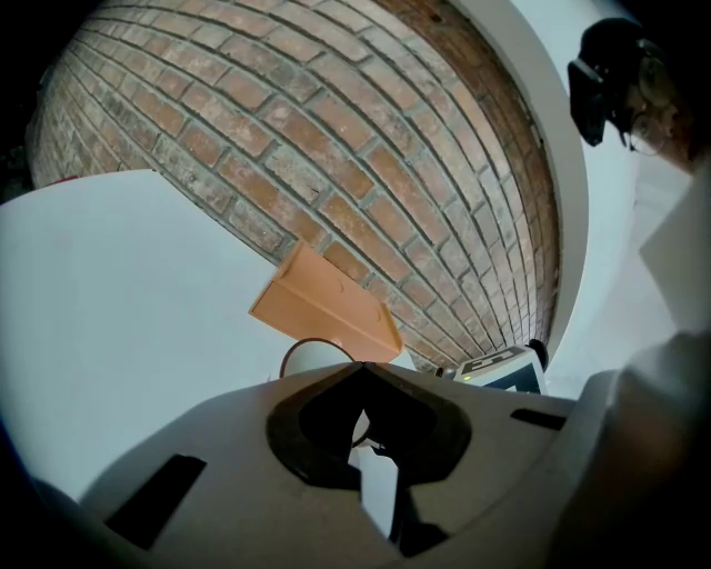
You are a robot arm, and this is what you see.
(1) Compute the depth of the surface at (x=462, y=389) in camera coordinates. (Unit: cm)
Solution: 6.1 centimetres
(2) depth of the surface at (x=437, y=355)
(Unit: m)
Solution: 0.541 metres
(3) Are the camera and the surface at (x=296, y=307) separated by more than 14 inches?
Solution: no
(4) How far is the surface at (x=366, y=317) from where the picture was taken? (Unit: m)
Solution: 0.277 metres
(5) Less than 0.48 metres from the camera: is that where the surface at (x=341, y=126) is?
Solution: yes
